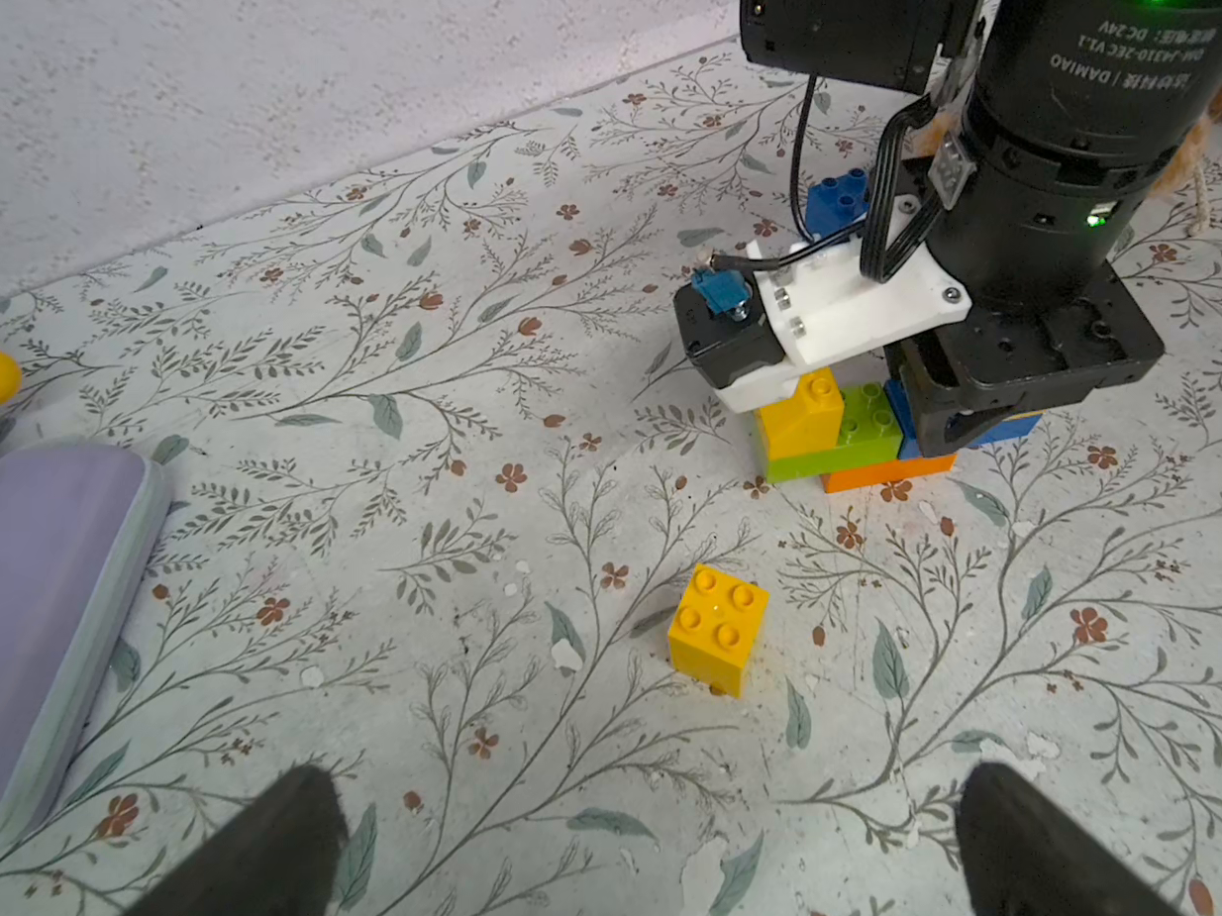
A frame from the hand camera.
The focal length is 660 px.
> Which way should the lime green brick at (866,440) be pushed to move it toward the middle of the photo, right or left?
A: right B: left
B
> Sweeping your eyes across from the left edge, would the lime green brick at (866,440) be seen before or after the midpoint?
A: after B: before
A
> Trimming the image upward from its lower edge, which of the loose yellow brick at (718,628) or the lime green brick at (866,440) is the last to be trimmed off?
A: the loose yellow brick B: the lime green brick
B
